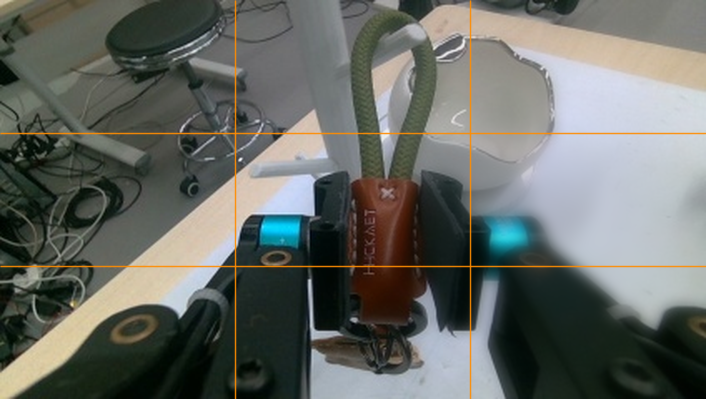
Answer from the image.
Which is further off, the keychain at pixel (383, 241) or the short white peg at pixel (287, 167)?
short white peg
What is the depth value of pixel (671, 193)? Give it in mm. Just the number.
314
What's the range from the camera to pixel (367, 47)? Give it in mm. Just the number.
113
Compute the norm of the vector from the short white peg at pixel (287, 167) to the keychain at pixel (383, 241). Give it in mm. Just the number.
85
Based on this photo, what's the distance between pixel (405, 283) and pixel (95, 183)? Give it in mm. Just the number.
1595
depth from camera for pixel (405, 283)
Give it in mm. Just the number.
97
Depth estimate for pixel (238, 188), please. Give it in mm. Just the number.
399
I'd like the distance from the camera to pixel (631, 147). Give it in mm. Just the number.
352
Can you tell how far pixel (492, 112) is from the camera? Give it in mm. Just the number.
328
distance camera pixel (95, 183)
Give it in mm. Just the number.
1350
